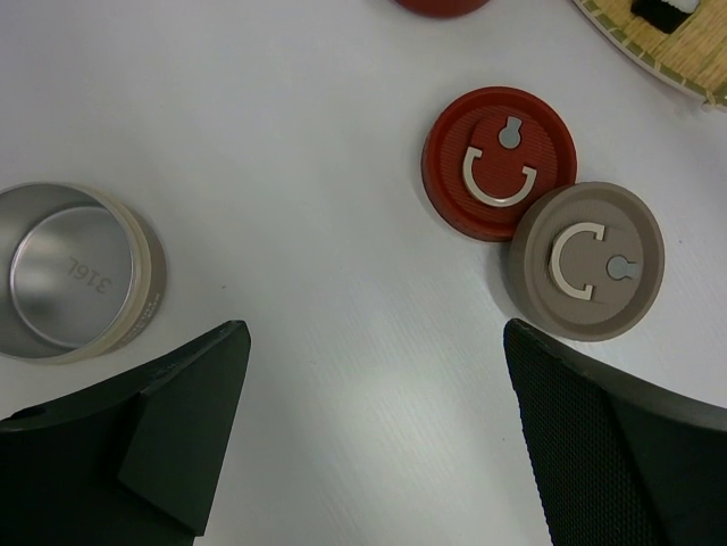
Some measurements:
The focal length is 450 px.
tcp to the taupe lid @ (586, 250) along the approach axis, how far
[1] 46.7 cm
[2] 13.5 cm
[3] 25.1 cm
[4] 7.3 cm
2
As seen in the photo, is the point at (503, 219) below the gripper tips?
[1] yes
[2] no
2
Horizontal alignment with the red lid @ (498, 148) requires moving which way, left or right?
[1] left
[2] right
2
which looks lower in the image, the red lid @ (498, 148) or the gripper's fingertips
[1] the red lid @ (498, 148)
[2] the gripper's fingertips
2
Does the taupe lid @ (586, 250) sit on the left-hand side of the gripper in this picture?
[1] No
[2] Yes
1
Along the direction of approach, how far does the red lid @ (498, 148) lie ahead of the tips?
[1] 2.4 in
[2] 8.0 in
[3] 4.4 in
2
